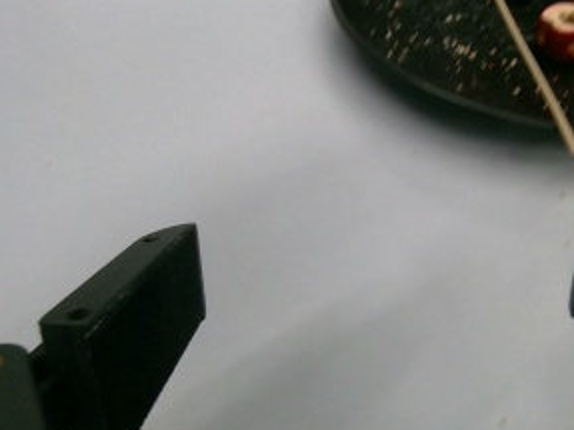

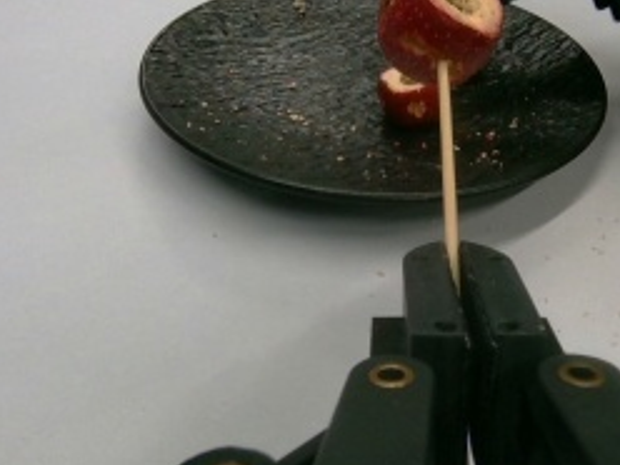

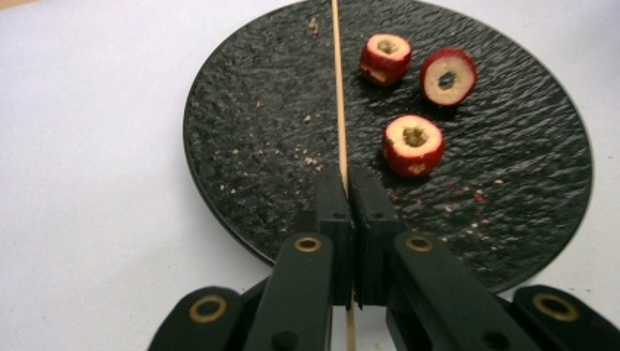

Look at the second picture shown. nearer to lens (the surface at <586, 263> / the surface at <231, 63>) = the surface at <586, 263>
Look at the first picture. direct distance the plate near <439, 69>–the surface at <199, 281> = 6 in
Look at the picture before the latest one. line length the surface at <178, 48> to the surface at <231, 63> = 1 in
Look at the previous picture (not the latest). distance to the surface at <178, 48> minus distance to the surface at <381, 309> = 4 in
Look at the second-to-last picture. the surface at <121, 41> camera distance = 13 in
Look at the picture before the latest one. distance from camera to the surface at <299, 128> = 9 in
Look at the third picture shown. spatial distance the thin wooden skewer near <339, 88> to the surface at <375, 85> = 1 in
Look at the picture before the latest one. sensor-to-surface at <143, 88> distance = 9 in
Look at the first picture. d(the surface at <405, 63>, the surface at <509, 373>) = 5 in
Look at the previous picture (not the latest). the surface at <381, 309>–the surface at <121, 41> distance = 9 in
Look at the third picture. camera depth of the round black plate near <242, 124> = 7 in
